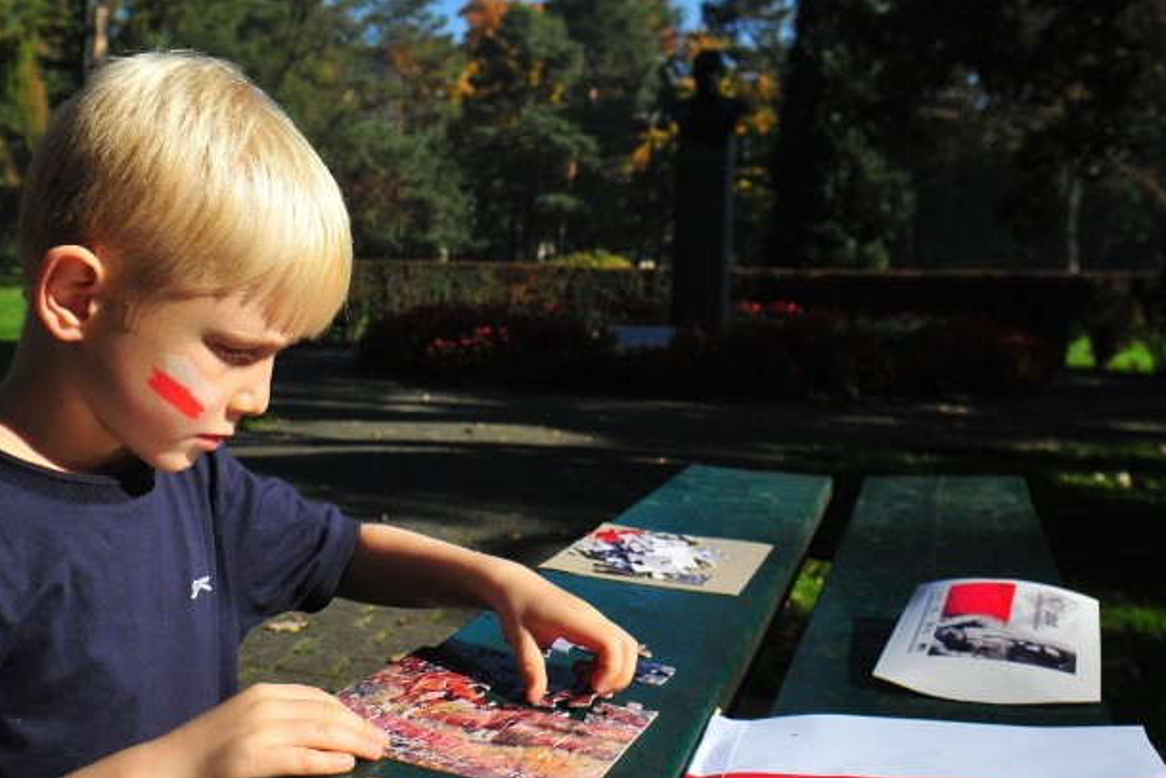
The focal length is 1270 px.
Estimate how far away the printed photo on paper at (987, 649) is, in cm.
210.0
